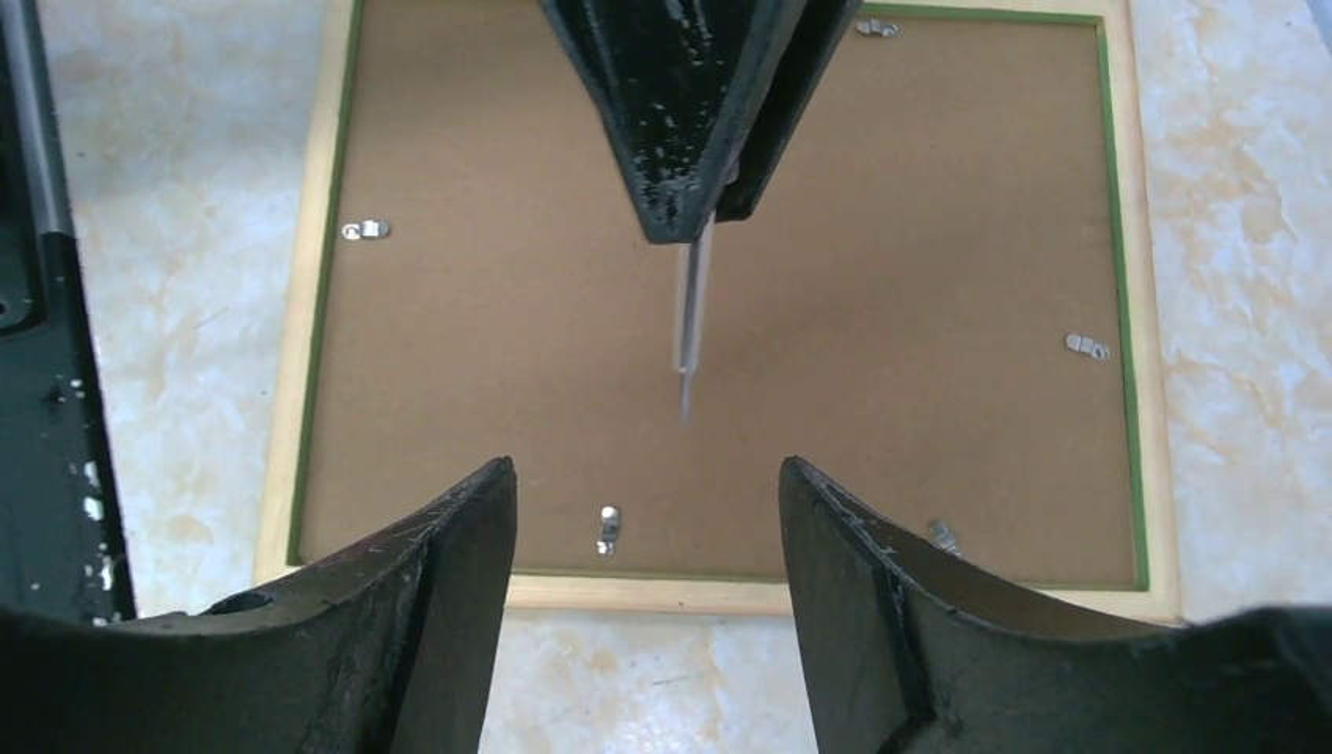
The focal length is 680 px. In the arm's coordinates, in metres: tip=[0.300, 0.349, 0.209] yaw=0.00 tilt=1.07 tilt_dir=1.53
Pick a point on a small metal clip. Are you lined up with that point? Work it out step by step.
Small metal clip: pixel (608, 511)
Going straight down, the gripper lands at: (629, 498)
Offset right in the picture: about -0.011 m
Offset up in the picture: about -0.006 m
Picture right, in the arm's axes = (cos(yaw), sin(yaw)) = (cos(0.00), sin(0.00)) = (1.000, 0.000)
Picture up, in the arm's axes = (-sin(yaw), cos(yaw)) = (0.000, 1.000)
Move = offset right * picture right + offset up * picture up = -0.011 * (1.000, 0.000) + (-0.006) * (0.000, 1.000) = (-0.011, -0.006) m
Goal = tip + move = (0.300, 0.349) + (-0.011, -0.006) = (0.289, 0.343) m
Length of the move = sqrt((-0.011)^2 + (-0.006)^2) = 0.013 m
Lined up (within 0.02 m)? 0.013 < 0.02, so yes
